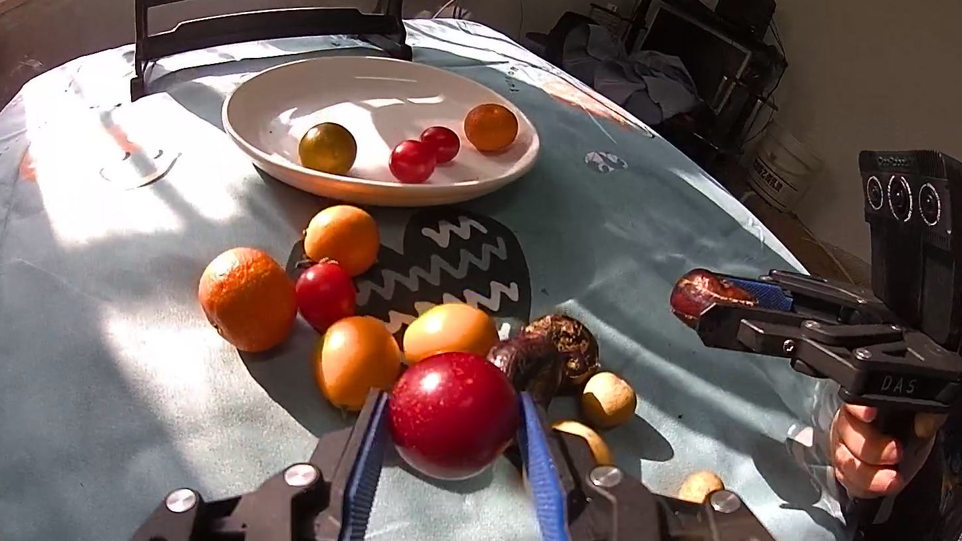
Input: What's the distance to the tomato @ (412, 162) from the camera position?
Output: Approx. 0.260 meters
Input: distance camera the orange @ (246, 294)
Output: Approx. 0.150 meters
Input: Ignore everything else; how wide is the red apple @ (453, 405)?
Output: Approx. 0.036 meters
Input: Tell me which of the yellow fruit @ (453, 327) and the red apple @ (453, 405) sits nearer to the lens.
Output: The red apple
